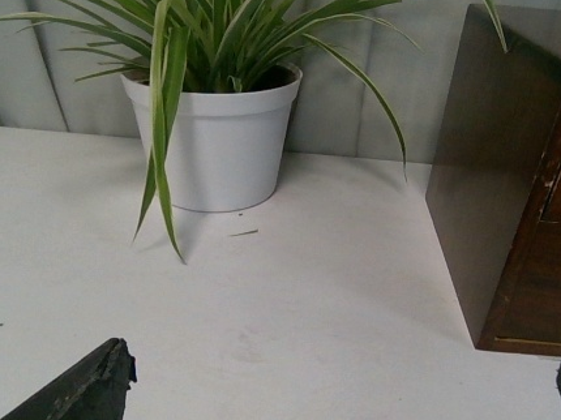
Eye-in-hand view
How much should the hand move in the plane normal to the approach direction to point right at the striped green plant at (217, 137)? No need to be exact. The gripper should go 8 cm to the left and 8 cm down.
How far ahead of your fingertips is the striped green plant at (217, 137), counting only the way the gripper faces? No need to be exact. Close to 41 cm.
